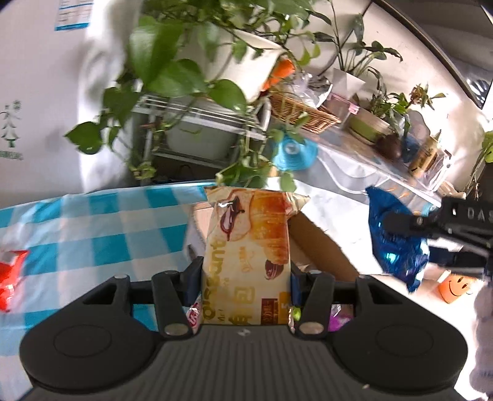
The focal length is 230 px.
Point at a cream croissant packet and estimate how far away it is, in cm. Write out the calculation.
Position in the image: (246, 256)
Opposite edges: (204, 255), (290, 259)
Apparent size = sqrt((290 - 204)^2 + (259 - 255)^2) = 86 px
True size: about 4.8 cm
Depth = focal length * true size / apparent size = 230 * 4.8 / 86 = 12.8 cm
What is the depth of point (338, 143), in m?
0.552
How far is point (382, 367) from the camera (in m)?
0.038
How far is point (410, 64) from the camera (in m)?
0.587
